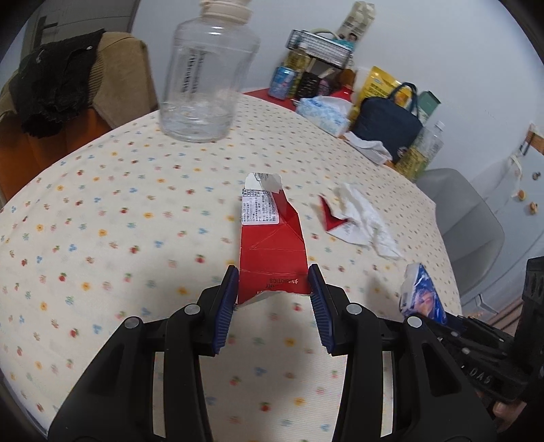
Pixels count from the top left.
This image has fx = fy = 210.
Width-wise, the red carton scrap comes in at 2 inches.
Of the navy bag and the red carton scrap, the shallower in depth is the red carton scrap.
